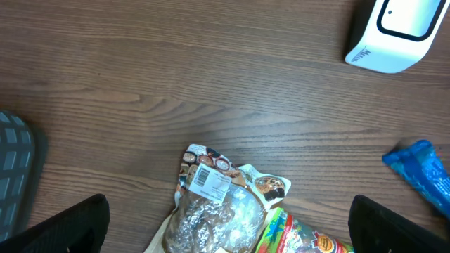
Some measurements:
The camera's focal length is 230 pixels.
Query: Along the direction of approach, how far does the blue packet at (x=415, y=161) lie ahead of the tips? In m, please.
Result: 0.199 meters
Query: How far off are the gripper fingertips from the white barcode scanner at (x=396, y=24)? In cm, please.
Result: 34.5 centimeters
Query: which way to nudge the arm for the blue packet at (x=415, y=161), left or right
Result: Right
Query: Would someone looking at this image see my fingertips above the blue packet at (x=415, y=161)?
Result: No
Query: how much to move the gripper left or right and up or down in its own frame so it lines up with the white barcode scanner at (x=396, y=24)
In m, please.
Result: Right 0.223 meters and up 0.064 meters
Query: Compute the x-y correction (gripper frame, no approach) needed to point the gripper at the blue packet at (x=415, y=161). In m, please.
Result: Right 0.272 meters and down 0.115 meters
